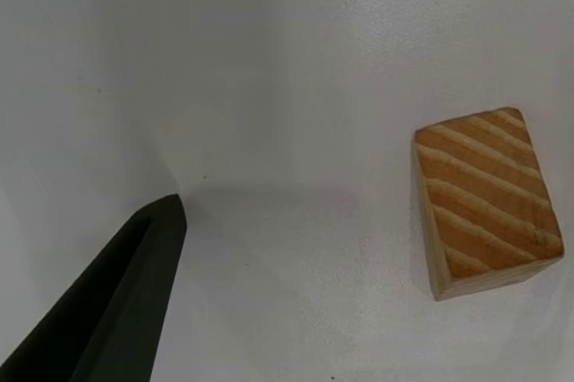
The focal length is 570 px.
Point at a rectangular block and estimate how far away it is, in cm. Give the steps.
Pixel: (492, 231)
Opposite edges: (422, 215), (545, 186)
Span in the image = sqrt((545 - 422)^2 + (215 - 186)^2) = 126 px
Real span: about 2.7 cm
Depth = focal length * real span / span in the image = 570 * 2.7 / 126 = 12.2 cm
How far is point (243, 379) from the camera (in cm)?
15.7
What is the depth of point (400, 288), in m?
0.151
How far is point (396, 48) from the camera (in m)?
0.120
